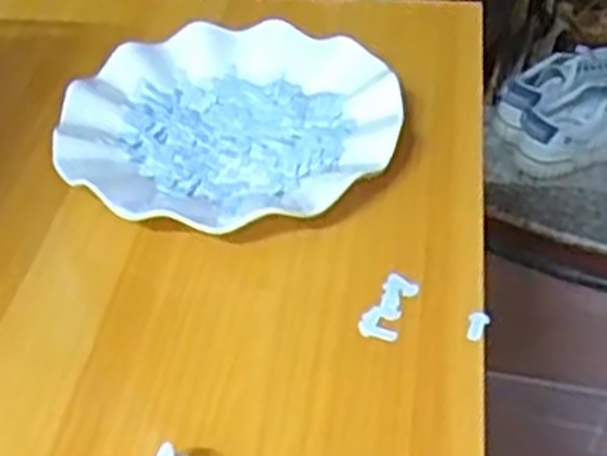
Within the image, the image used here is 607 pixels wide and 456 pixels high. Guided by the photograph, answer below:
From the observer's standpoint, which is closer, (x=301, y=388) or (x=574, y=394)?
(x=301, y=388)

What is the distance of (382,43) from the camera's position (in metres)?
0.637

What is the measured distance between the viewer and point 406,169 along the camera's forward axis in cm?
53.0

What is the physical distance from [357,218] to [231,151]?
8.5 centimetres

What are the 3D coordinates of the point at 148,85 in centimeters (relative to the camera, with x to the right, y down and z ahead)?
(-9.2, -8.5, 57.4)

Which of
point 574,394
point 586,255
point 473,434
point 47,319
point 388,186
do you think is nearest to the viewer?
point 473,434

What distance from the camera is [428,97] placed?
58.2 centimetres

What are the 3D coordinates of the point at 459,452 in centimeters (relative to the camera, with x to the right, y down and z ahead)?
(6.3, 9.0, 39.2)

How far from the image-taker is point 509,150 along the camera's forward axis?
4.218ft

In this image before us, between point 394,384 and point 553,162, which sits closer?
point 394,384

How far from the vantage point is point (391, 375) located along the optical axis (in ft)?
1.382

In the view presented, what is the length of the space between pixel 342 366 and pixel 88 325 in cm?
12.2

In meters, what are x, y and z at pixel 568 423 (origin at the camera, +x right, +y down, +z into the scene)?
(0.274, 0.202, 1.017)

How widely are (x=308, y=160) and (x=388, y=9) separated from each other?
185 mm

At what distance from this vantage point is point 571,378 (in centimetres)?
105.3

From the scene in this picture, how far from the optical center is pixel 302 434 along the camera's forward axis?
398 mm

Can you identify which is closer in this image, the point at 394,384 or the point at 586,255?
the point at 394,384

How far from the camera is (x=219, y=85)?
58.2 cm

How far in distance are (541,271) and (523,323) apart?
4.05 inches

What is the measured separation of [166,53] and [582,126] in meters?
0.784

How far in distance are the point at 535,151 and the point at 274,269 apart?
2.741ft

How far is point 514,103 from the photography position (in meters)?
1.290

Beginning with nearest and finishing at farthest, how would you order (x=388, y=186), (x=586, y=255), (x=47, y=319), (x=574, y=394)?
(x=47, y=319) → (x=388, y=186) → (x=574, y=394) → (x=586, y=255)
